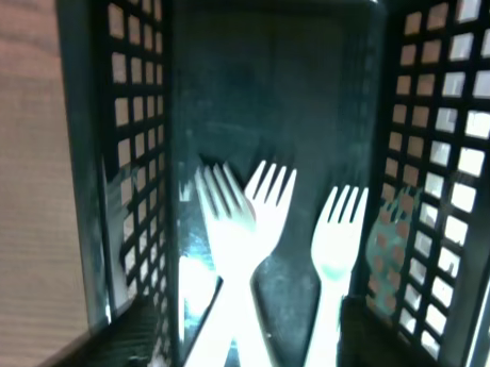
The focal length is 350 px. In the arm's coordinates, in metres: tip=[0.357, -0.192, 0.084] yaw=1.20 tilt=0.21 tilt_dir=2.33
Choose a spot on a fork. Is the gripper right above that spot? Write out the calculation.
Fork: at (338, 233)
Going straight down, the gripper lands at: (227, 215)
Gap right in the image ≈ 0.058 m
Gap up in the image ≈ -0.012 m
Image right, in the arm's axes = (cos(yaw), sin(yaw)) = (cos(1.20), sin(1.20)) = (0.362, 0.932)
Image up, in the arm's axes = (-sin(yaw), cos(yaw)) = (-0.932, 0.362)
Move = gap right * image right + gap up * image up = 0.058 * (0.362, 0.932) + (-0.012) * (-0.932, 0.362) = (0.032, 0.050) m
Target = tip + move = (0.357, -0.192) + (0.032, 0.050) = (0.389, -0.142) m
Distance to move = sqrt(0.032^2 + 0.050^2) = 0.059 m
Lined up (within 0.02 m)? 0.059 >= 0.02, so no
